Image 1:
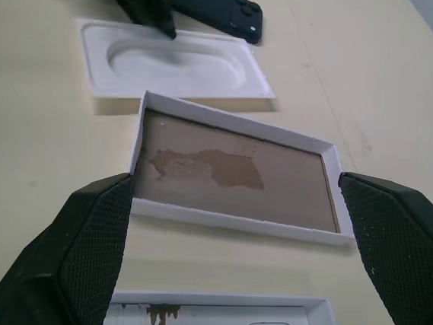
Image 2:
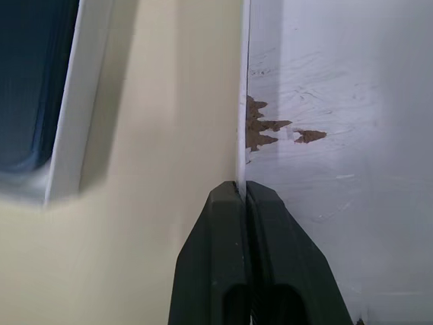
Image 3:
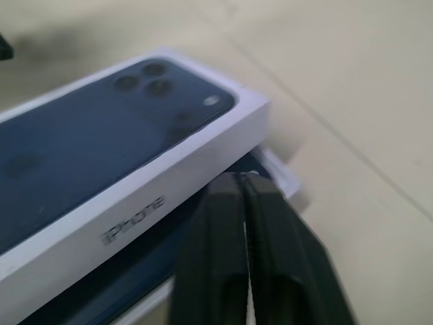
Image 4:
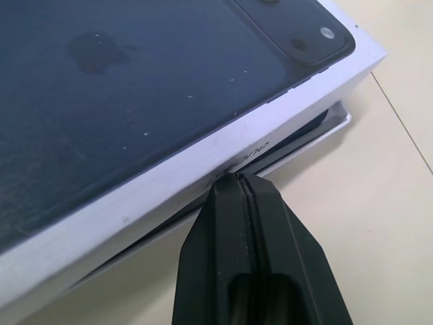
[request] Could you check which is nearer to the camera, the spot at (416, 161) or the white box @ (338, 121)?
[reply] the white box @ (338, 121)
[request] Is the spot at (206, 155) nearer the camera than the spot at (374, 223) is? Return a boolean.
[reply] true
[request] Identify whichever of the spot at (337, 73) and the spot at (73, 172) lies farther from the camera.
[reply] the spot at (337, 73)
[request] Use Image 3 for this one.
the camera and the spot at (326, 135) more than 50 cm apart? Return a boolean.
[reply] false
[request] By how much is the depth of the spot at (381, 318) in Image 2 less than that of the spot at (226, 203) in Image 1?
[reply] 11.1 cm
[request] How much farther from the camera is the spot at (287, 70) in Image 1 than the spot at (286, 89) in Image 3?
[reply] 11.5 cm
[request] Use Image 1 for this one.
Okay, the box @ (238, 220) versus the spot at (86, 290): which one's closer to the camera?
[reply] the spot at (86, 290)
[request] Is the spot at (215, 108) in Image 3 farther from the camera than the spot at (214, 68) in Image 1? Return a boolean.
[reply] false
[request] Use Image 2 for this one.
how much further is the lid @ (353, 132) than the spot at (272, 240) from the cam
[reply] approximately 4.6 cm
